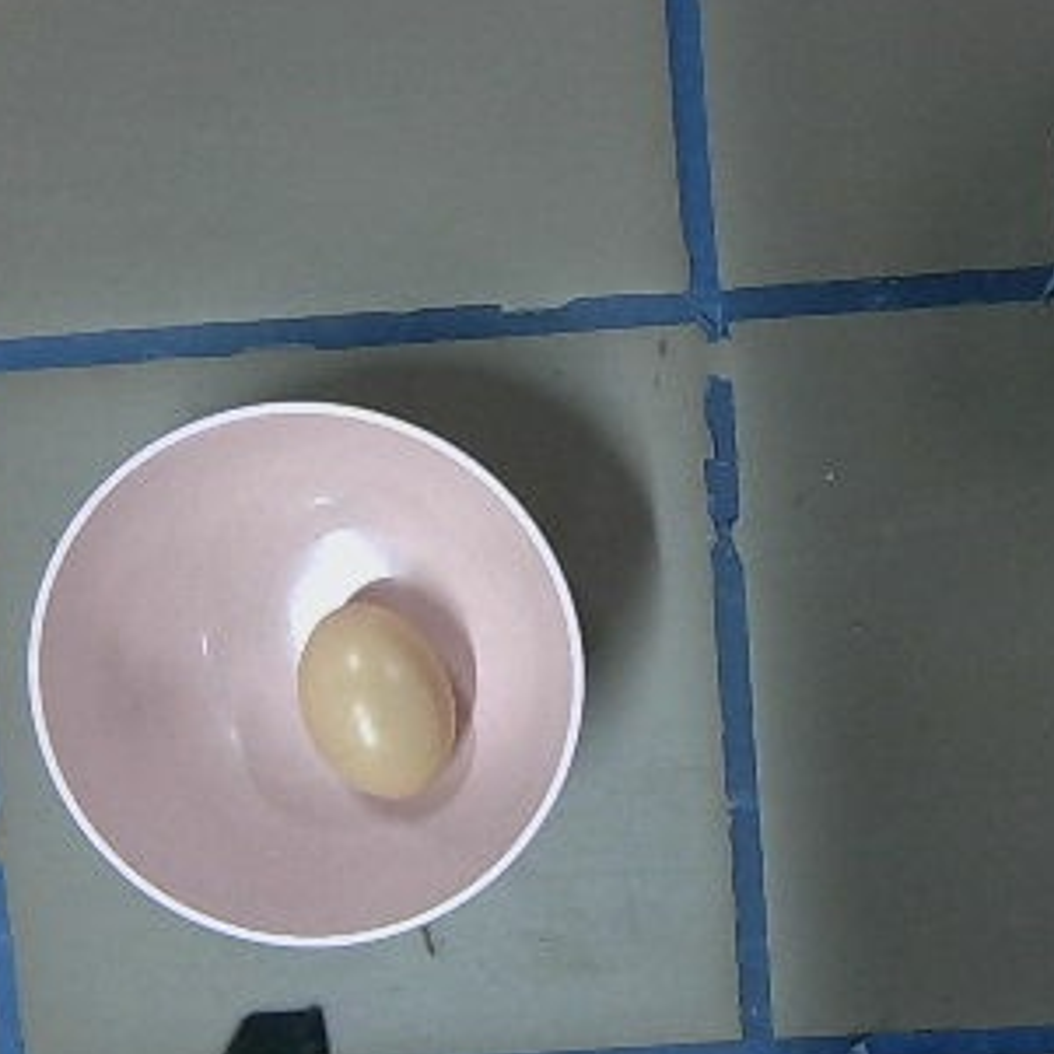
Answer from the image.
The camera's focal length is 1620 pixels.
width of the egg: 47 millimetres
